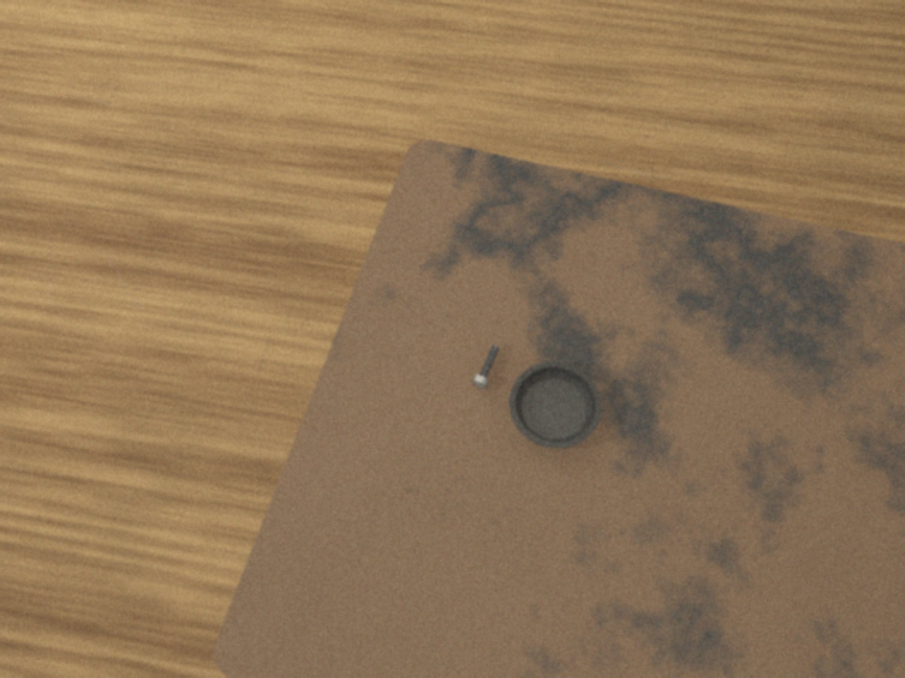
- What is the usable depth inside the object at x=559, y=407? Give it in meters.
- 0.008m
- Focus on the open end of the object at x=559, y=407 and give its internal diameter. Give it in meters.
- 0.045m
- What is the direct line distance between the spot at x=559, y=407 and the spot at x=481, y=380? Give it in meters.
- 0.047m
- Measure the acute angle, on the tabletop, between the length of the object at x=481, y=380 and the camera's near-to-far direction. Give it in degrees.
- 25°
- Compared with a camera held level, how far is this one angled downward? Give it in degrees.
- 64°
